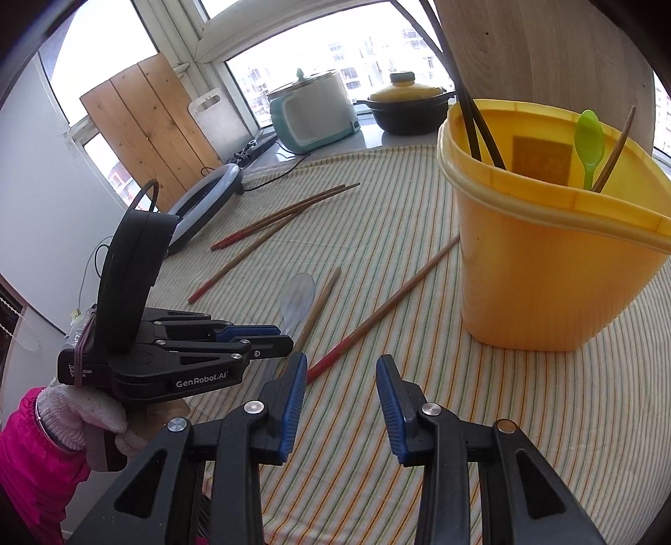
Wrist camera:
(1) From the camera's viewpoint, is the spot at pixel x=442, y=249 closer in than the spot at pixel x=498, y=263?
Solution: No.
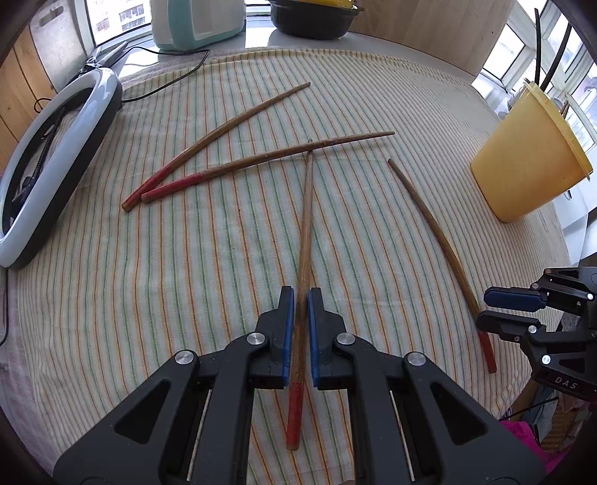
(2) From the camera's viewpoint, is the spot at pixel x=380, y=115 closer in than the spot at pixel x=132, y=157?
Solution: No.
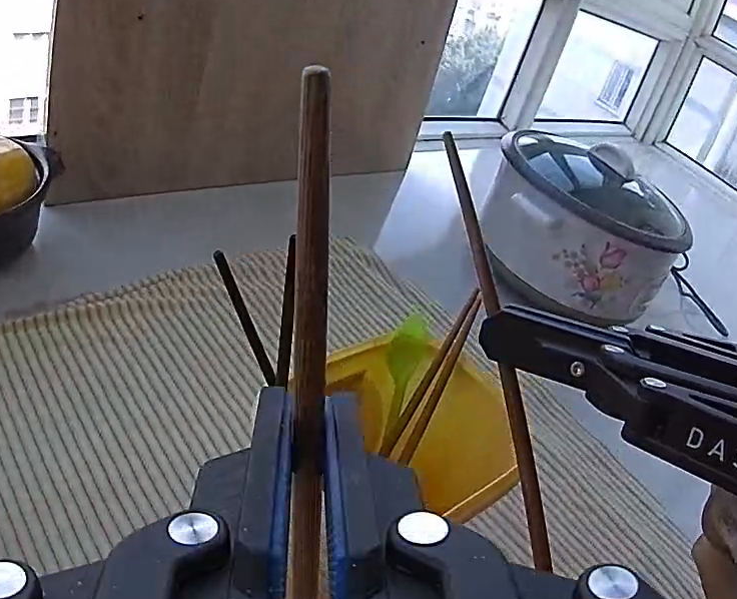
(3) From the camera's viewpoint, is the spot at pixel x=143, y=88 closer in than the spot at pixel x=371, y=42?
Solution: Yes.
